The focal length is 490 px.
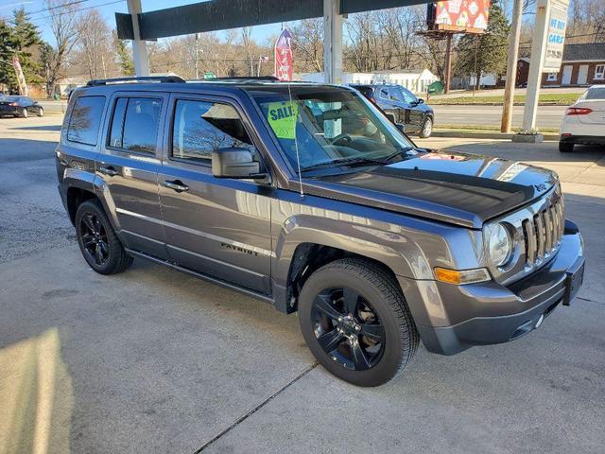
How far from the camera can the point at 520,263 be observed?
2750 mm

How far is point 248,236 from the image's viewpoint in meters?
3.43

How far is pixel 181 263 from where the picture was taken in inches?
161

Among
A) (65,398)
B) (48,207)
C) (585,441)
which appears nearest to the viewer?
(585,441)

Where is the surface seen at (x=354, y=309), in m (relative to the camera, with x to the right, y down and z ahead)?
(0.32, 0.51, 3.01)

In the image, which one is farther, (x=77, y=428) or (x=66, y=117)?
(x=66, y=117)

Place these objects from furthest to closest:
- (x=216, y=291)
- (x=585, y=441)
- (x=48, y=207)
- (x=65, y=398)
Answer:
(x=48, y=207)
(x=216, y=291)
(x=65, y=398)
(x=585, y=441)

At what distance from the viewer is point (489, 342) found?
266cm

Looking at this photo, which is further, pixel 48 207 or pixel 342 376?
pixel 48 207

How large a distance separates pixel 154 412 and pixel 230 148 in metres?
1.75

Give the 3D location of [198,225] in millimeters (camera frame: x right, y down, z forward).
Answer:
(-790, -11, 3736)

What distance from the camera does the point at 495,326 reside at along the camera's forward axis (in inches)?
102

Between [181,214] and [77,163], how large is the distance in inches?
67.4

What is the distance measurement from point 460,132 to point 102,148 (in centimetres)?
1378

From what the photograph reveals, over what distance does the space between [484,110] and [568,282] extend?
1293 inches

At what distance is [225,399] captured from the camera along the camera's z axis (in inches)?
118

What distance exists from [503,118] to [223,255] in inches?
560

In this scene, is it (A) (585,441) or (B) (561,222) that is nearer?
(A) (585,441)

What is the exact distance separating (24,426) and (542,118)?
25.1 metres

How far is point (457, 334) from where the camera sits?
264 cm

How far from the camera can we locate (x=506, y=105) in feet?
50.4

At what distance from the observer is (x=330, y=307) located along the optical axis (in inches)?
122

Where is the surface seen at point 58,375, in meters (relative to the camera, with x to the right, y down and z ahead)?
(-1.63, 0.99, 3.27)
